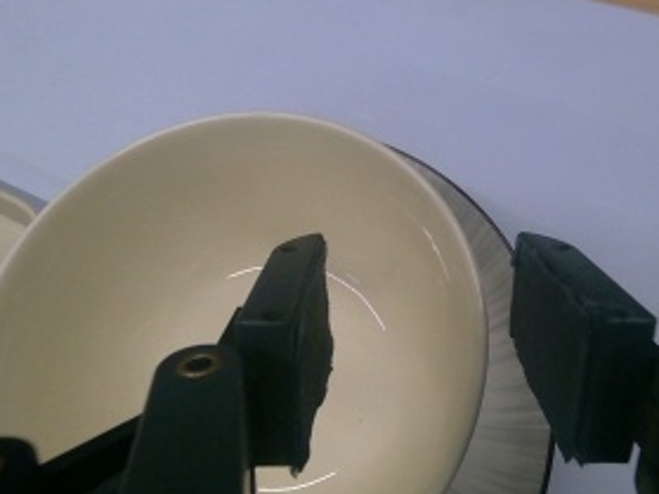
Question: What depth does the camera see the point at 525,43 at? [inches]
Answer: 9.1 inches

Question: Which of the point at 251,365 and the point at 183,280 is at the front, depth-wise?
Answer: The point at 251,365

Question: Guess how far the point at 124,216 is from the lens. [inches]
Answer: 6.4 inches

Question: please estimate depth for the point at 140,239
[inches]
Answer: 6.6 inches

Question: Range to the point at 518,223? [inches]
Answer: 7.8 inches

